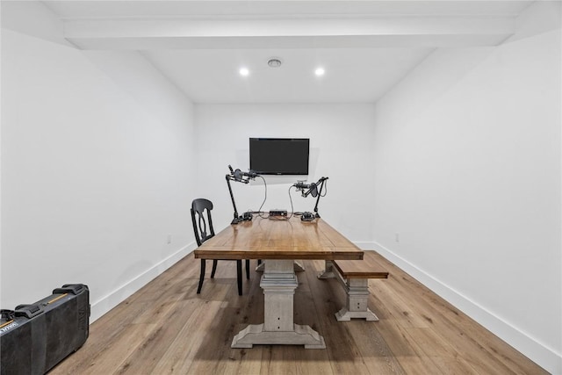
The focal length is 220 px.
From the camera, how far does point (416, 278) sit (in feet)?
8.60

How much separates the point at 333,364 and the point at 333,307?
27.1 inches

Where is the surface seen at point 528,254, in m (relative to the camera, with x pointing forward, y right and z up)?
(1.52, 1.69, -0.46)

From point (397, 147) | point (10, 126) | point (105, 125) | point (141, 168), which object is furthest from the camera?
point (397, 147)

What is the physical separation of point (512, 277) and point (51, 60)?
3.65 metres

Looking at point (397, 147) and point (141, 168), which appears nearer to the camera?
point (141, 168)

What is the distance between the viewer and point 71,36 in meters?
1.66

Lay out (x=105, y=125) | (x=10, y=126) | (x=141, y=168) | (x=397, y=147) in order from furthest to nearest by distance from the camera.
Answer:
(x=397, y=147), (x=141, y=168), (x=105, y=125), (x=10, y=126)

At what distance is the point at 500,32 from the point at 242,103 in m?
3.16

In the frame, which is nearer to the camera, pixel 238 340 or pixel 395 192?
pixel 238 340

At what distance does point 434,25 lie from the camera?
1.63 metres

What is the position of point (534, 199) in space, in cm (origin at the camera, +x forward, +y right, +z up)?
(149, 170, -8)

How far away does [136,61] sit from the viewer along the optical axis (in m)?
2.40

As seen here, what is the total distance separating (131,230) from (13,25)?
1.74 m

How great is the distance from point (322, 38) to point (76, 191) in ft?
7.34

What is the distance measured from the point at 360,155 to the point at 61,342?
13.1 ft

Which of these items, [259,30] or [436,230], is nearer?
[259,30]

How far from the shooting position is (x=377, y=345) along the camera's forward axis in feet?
5.09

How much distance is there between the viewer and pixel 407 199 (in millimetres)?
2875

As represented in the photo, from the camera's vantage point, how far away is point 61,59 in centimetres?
164

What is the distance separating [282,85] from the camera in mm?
3158

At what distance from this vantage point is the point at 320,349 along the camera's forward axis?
1499 millimetres

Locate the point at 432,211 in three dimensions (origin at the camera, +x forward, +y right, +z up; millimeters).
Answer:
(2412, 1646, -258)
